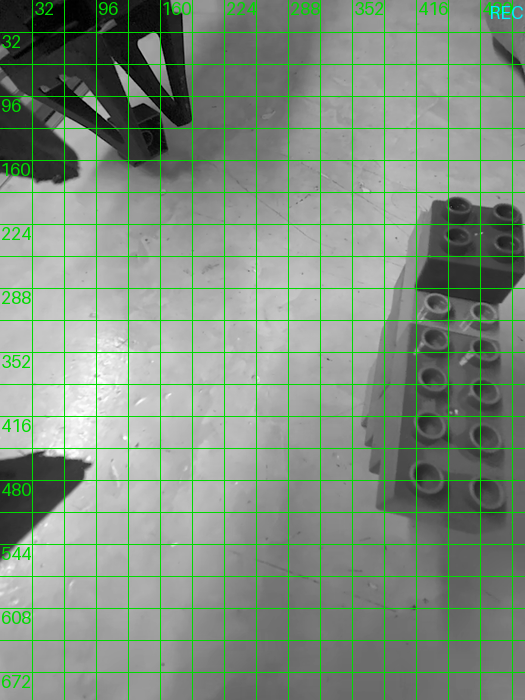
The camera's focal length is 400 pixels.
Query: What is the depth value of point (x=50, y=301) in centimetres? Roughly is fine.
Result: Around 25 centimetres.
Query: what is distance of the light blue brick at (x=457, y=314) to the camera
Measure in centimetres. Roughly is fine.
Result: Around 15 centimetres.
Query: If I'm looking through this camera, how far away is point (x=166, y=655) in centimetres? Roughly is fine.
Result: Around 17 centimetres.
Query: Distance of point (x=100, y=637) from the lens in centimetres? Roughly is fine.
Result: Around 17 centimetres.
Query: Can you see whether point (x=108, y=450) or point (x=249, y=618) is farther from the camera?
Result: Point (x=108, y=450).
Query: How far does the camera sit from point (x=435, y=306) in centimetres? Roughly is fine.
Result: Around 15 centimetres.
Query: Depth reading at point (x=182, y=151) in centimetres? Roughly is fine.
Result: Around 31 centimetres.
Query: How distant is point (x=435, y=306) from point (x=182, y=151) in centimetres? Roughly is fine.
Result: Around 25 centimetres.
